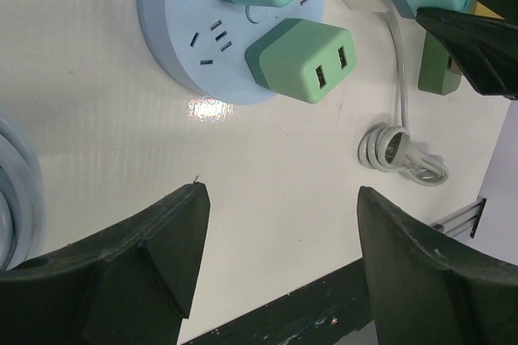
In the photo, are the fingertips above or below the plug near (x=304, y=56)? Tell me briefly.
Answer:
The fingertips appear below the plug near (x=304, y=56) in the photo.
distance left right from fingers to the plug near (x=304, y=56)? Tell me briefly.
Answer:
Looks like 0.9 cm to the right.
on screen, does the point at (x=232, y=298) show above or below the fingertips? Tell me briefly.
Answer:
The point at (x=232, y=298) appears below the fingertips in the picture.
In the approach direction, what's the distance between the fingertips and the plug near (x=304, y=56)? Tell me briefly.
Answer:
Around 7.0 cm forward.
